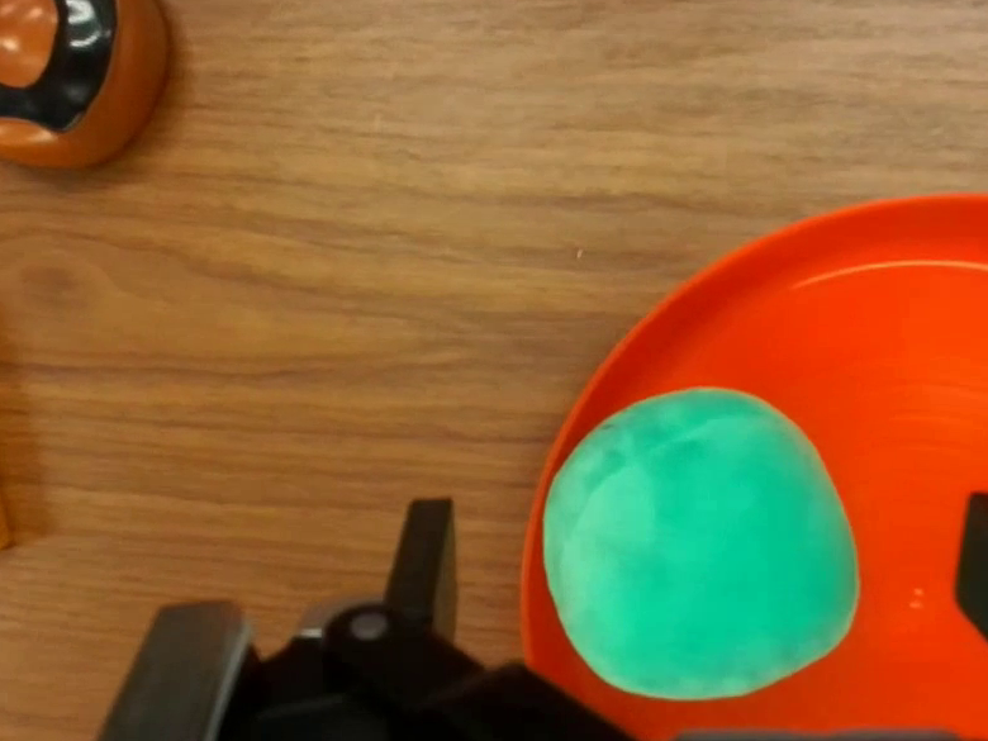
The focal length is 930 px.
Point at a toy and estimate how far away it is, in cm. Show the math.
Location: (704, 544)
Edge pixels: (644, 401), (747, 695)
Size in the image = sqrt((747 - 644)^2 + (695 - 401)^2) = 312 px
True size ≈ 6.9 cm
Depth = focal length * true size / size in the image = 930 * 6.9 / 312 = 20.6 cm
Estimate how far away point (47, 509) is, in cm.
26.4
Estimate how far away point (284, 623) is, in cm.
25.8
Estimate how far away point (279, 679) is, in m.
0.11
